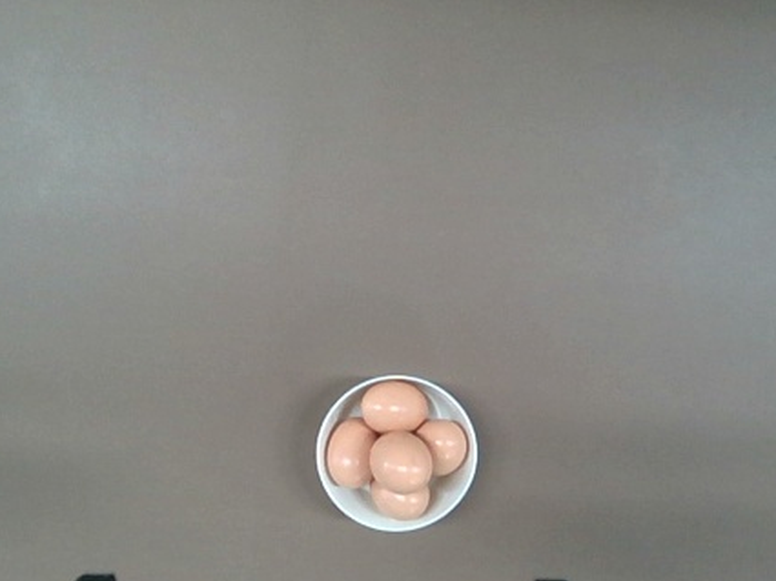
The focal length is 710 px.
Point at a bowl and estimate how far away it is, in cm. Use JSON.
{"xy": [449, 489], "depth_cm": 53.8}
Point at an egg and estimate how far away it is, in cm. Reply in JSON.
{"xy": [396, 407], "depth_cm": 52.1}
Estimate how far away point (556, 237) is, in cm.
55.3
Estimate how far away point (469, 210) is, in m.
0.55
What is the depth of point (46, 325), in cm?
56.0
